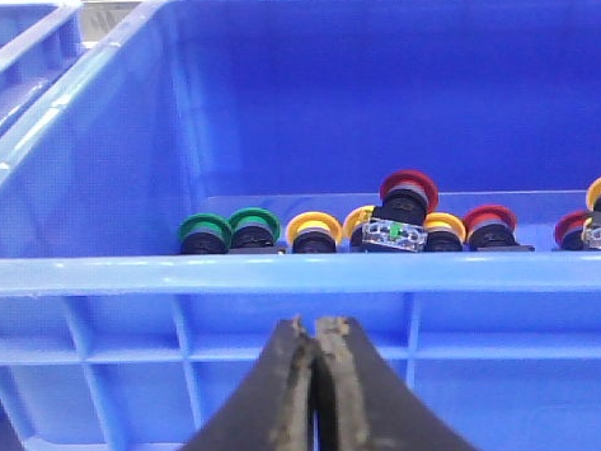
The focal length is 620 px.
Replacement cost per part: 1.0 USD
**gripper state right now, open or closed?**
closed, or nearly so

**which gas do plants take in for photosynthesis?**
carbon dioxide

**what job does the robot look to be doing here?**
picking parts from a bin

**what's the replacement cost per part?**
The replacement cost is 1.0 USD per part.

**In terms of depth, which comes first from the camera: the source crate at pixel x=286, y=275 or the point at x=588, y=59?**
Measured from the camera, the closer of the source crate at pixel x=286, y=275 and the point at x=588, y=59 is the source crate at pixel x=286, y=275.

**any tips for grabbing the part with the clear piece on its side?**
Grip it by the black body and avoid squeezing the clear piece.

